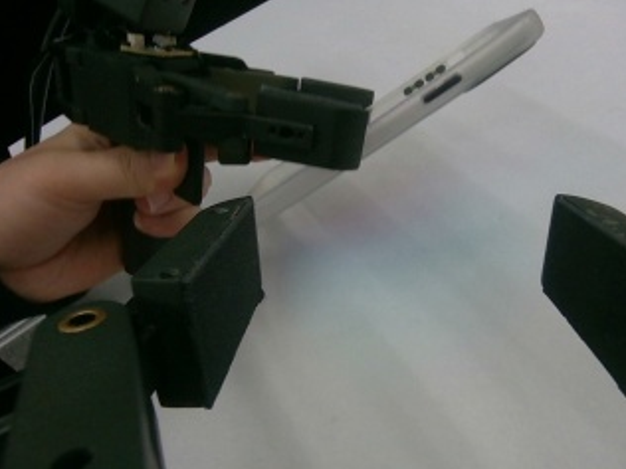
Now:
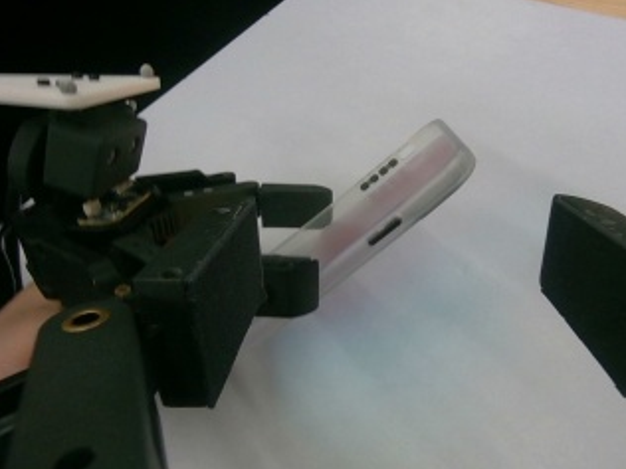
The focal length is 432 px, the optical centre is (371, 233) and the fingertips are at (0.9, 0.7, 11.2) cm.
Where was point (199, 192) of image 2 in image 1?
[239, 72]
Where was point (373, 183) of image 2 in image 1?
[417, 88]
